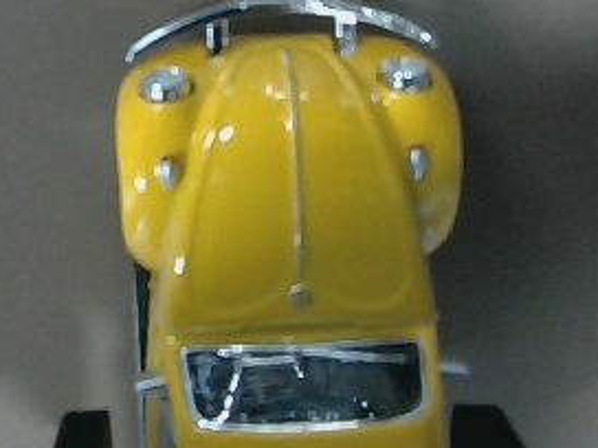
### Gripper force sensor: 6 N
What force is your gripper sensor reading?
My gripper force sensor reads 6 N.

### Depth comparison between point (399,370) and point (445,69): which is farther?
Point (445,69).

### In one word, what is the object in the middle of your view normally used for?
Play

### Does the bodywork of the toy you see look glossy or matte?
It looks glossy, with bright reflections on it.

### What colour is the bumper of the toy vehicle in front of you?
The bumper is silver.

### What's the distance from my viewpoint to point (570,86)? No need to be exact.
166 mm.

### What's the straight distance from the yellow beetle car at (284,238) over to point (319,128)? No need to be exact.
15 mm.

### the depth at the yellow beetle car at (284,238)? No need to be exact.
133 mm.

